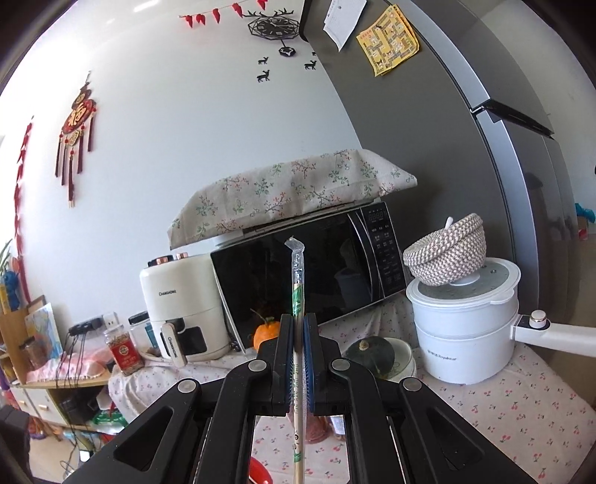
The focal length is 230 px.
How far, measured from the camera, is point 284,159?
0.824 metres

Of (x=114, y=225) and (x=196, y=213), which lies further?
(x=114, y=225)

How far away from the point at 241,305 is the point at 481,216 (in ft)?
2.008

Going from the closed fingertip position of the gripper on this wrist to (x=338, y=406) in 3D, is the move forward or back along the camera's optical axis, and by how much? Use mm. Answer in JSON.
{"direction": "back", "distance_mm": 64}

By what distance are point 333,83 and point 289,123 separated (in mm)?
319

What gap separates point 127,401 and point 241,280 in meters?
0.527

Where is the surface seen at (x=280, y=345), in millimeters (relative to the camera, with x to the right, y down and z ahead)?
(-8, 35, 91)

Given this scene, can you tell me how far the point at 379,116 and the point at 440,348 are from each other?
73.8cm

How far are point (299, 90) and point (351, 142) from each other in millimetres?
345

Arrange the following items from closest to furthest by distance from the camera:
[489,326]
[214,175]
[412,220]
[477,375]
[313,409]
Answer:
[313,409] → [489,326] → [477,375] → [412,220] → [214,175]

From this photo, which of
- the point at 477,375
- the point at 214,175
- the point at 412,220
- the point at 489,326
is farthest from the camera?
the point at 214,175

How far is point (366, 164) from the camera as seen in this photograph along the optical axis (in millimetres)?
512

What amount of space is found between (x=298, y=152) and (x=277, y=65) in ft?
1.732

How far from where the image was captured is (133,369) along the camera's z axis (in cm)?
50.6

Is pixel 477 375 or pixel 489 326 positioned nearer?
pixel 489 326

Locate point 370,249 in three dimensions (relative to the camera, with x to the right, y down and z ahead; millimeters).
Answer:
(169, -30, 533)

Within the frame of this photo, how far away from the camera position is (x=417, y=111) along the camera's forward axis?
1.574ft

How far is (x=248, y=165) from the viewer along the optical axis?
80.5 centimetres

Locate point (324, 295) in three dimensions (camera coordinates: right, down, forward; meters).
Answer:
(0.057, 0.078, 0.532)

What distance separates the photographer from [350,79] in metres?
0.684

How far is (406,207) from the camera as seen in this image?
0.716 meters

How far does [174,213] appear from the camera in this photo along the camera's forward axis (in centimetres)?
76.9

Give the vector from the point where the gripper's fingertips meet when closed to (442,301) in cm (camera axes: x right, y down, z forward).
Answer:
(22.1, 2.4, 17.6)

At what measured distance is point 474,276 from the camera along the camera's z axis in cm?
32.2

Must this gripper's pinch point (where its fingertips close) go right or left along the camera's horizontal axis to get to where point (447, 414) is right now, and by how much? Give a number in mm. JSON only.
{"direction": "right", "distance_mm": 44}

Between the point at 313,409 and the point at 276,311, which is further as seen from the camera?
the point at 276,311

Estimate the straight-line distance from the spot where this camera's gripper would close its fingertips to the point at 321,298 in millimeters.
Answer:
408
